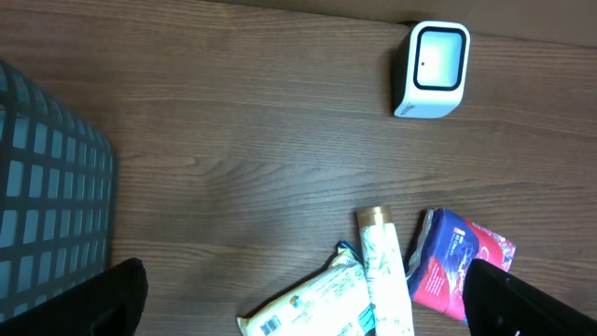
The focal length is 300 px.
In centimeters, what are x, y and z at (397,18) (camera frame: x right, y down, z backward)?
(16.1, -24.9, -49.7)

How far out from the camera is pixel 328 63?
0.49 metres

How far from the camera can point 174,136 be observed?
448 mm

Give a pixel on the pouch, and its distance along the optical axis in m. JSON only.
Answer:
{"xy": [312, 303], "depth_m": 0.397}

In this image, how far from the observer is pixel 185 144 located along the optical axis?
44.8cm

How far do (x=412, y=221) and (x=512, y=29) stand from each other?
1.209 feet

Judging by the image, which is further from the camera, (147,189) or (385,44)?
(385,44)

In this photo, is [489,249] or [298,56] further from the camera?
[298,56]

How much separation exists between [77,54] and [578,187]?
831mm

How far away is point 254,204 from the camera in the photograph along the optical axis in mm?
447

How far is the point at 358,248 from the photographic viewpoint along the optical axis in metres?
0.45

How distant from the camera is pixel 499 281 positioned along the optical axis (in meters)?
0.08

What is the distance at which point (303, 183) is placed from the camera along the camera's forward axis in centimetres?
45.9

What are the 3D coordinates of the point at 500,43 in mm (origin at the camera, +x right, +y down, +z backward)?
(352, -220, -526)

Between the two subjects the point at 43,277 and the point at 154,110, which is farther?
the point at 154,110

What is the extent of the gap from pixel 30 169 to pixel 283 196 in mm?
288

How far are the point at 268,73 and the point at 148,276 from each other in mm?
345

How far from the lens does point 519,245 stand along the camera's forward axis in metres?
0.48
